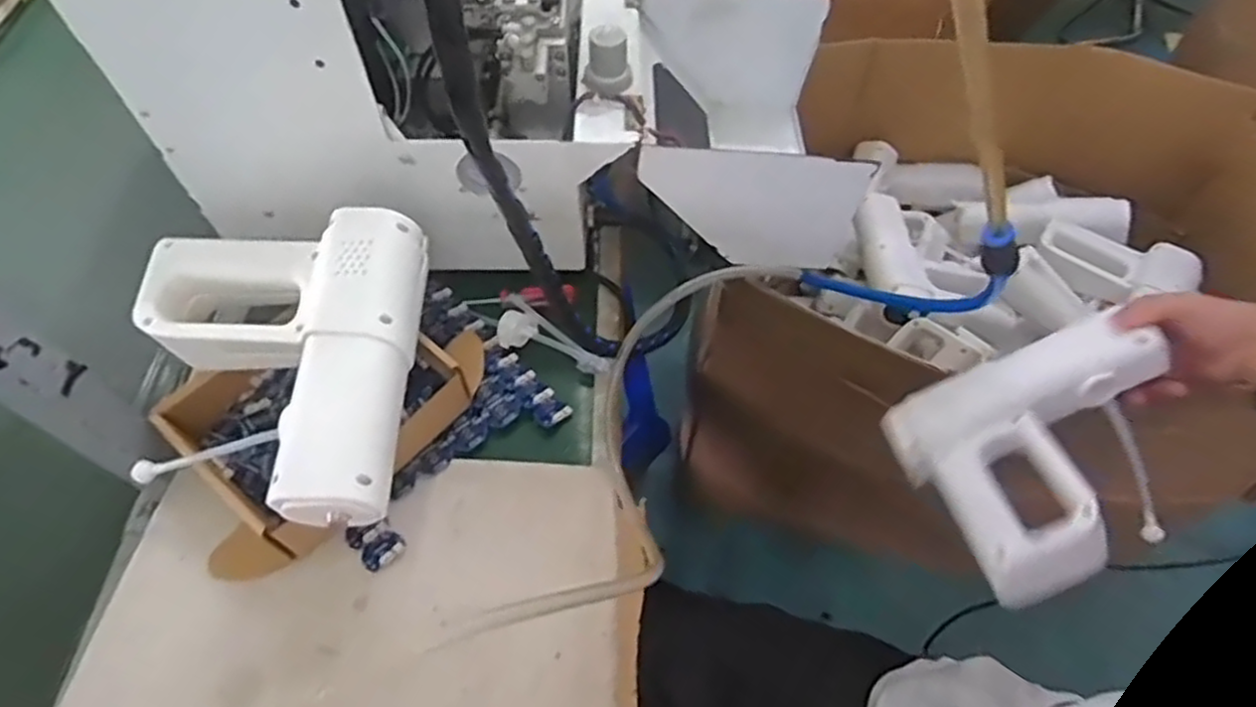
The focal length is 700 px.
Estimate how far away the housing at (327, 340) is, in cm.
45.2
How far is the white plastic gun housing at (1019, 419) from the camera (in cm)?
52.8
